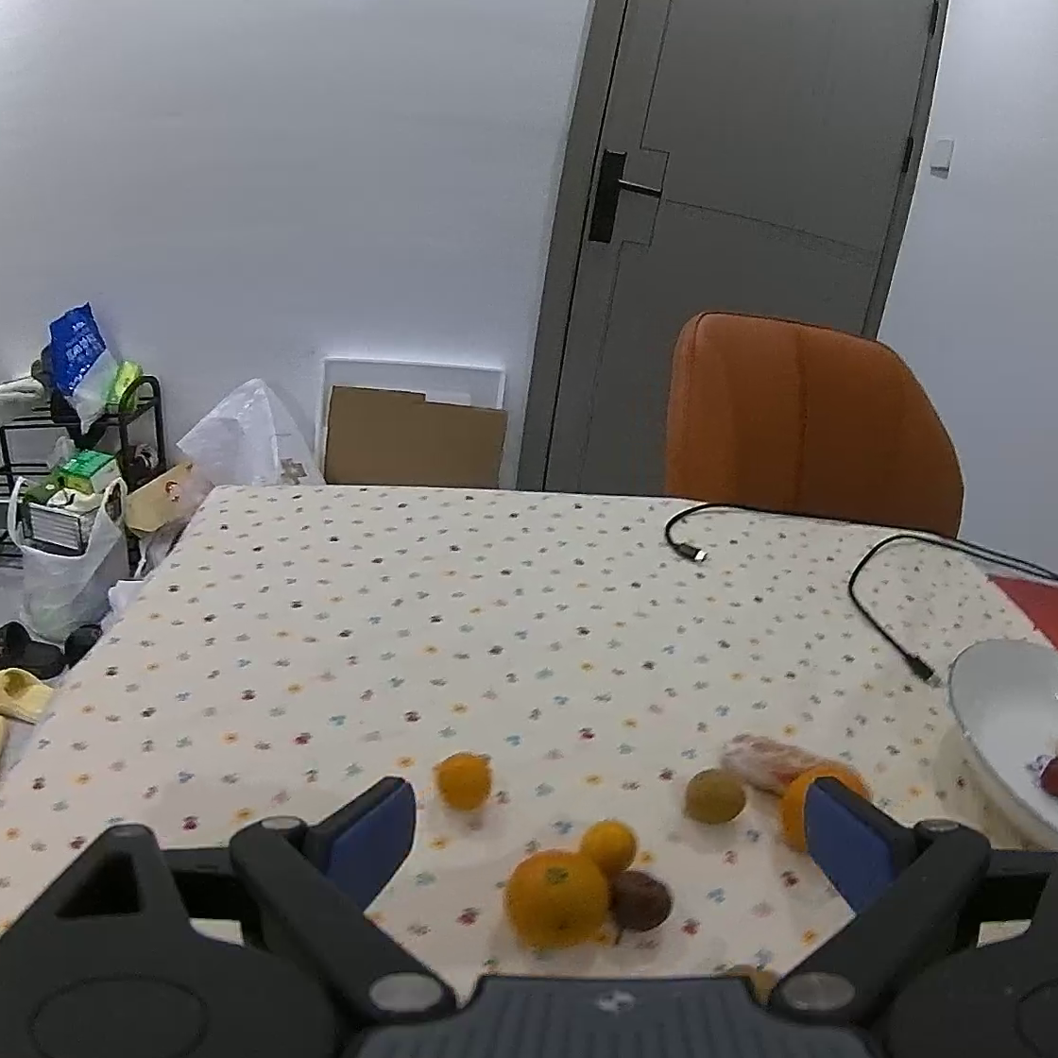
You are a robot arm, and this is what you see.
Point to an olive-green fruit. (715, 795)
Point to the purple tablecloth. Purple tablecloth not found
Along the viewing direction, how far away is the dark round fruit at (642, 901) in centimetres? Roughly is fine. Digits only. 25
